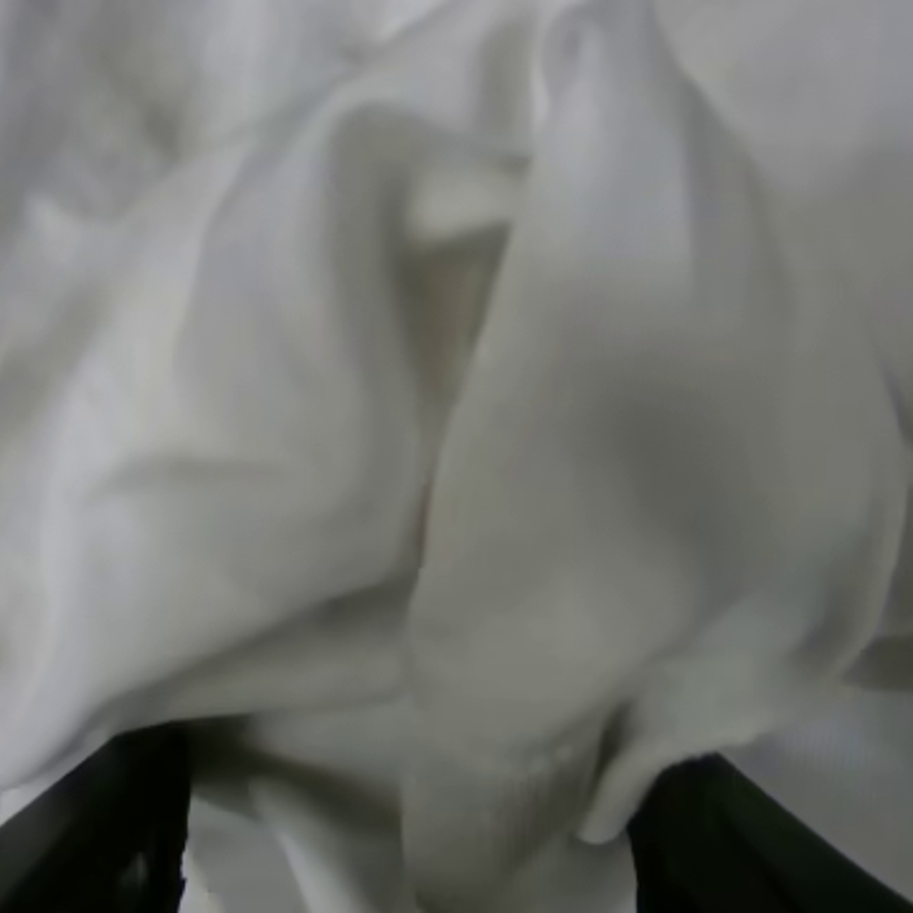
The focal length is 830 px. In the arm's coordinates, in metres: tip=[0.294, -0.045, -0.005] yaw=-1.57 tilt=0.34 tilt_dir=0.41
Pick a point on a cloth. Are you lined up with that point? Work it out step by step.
Cloth: pixel (226, 447)
Spot straight below the gripper: (405, 748)
Gap right in the picture ≈ -0.021 m
Gap up in the picture ≈ 0.035 m
Picture right, in the arm's axes = (cos(yaw), sin(yaw)) = (cos(-1.57), sin(-1.57)) = (0.001, -1.000)
Picture up, in the arm's axes = (-sin(yaw), cos(yaw)) = (1.000, 0.001)
Move = gap right * picture right + gap up * picture up = -0.021 * (0.001, -1.000) + 0.035 * (1.000, 0.001) = (0.035, 0.021) m
New position = tip + move = (0.294, -0.045) + (0.035, 0.021) = (0.329, -0.024) m
Length of the move = sqrt(0.035^2 + 0.021^2) = 0.041 m
Lined up (within 0.02 m)? 0.041 >= 0.02, so no
